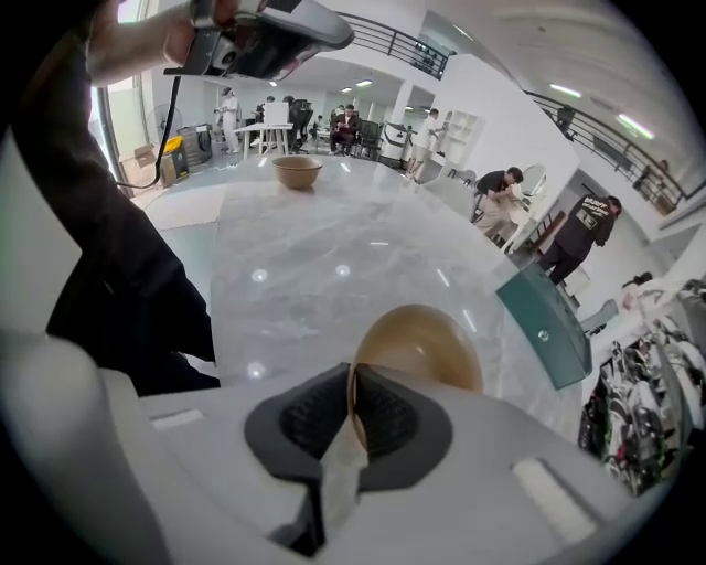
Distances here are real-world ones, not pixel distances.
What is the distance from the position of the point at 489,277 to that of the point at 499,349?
180mm

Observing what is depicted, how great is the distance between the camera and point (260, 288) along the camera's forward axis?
180 mm

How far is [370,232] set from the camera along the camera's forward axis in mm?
299

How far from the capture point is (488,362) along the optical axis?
18.1 centimetres

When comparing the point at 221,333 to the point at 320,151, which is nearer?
the point at 221,333

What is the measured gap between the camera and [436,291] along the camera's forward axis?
0.793 ft

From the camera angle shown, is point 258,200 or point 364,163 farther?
point 364,163

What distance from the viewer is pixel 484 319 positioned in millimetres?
231

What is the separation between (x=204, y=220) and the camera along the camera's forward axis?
1.297 metres

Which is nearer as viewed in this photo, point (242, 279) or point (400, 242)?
point (242, 279)

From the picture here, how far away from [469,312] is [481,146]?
4297 millimetres

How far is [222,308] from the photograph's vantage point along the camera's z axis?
6.05 inches

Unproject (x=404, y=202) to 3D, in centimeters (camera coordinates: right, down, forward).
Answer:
(14.6, -22.3, 43.8)

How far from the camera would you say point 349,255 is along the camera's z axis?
0.247 m

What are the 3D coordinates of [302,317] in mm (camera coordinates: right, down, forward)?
(-54, 39, 172)

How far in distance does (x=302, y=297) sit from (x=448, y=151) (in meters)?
4.695

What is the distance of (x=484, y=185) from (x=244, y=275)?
298.4 centimetres

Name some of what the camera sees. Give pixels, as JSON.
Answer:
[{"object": "dark green box", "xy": [539, 321]}]
